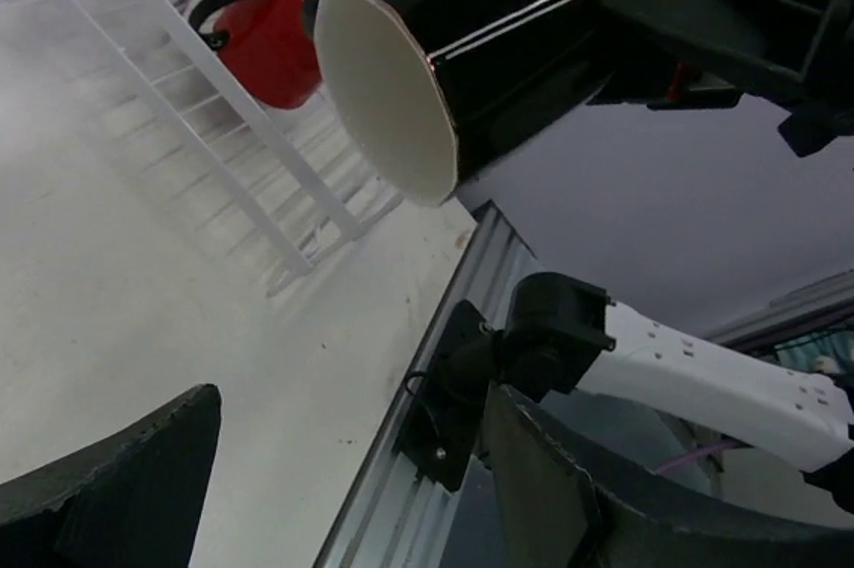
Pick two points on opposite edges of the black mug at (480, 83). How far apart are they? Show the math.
Real size ≈ 10.7 cm
Edges: (327, 83), (603, 83)
Size in the image = 603 - 327 = 276 px
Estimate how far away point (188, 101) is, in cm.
45.7
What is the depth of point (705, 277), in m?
0.710
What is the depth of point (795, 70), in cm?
20.9
